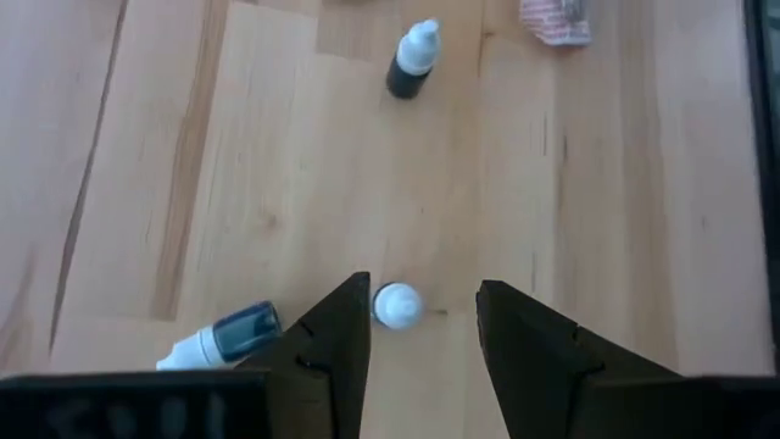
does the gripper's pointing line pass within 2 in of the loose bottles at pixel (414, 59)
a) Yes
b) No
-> b
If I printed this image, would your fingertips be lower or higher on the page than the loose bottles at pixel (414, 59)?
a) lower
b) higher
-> a
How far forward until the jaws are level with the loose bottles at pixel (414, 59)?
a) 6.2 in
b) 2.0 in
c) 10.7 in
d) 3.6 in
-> d
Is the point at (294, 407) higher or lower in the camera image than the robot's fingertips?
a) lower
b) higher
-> a
